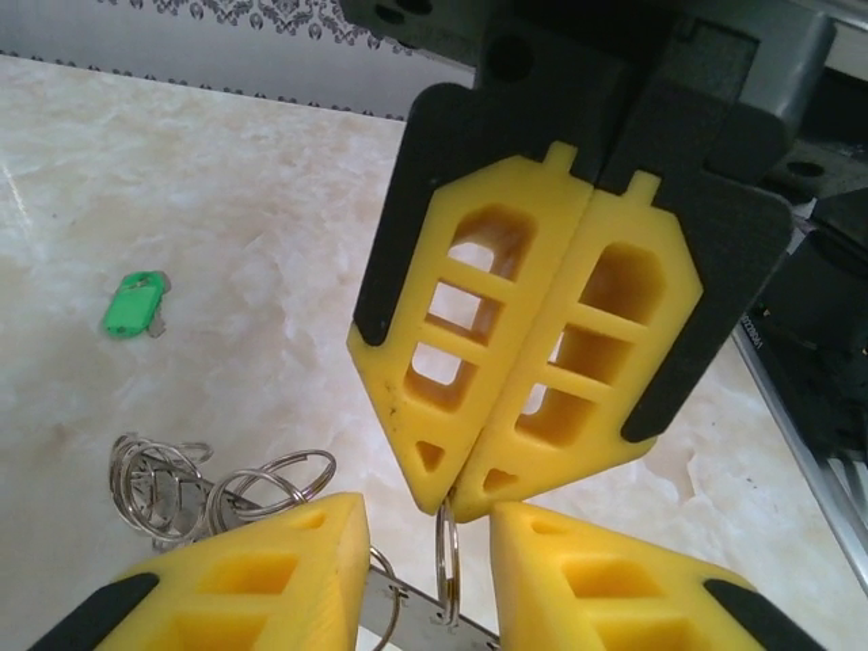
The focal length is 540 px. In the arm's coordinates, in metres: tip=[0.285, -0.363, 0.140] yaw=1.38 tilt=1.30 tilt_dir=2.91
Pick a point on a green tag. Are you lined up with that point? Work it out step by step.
Green tag: at (133, 311)
Where the gripper would land if lowered straight down: (429, 524)
Gap right in the picture ≈ -0.142 m
Gap up in the picture ≈ 0.167 m
Picture right, in the arm's axes = (cos(yaw), sin(yaw)) = (cos(1.38), sin(1.38)) = (0.190, 0.982)
Picture up, in the arm's axes = (-sin(yaw), cos(yaw)) = (-0.982, 0.190)
Move = gap right · picture right + gap up · picture up = -0.142 · (0.190, 0.982) + 0.167 · (-0.982, 0.190) = (-0.191, -0.108) m
Target = tip + move = (0.285, -0.363) + (-0.191, -0.108) = (0.094, -0.471) m
Distance to move = √((-0.191)² + (-0.108)²) = 0.219 m
Lined up (within 0.02 m)? 0.219 ≥ 0.02, so no
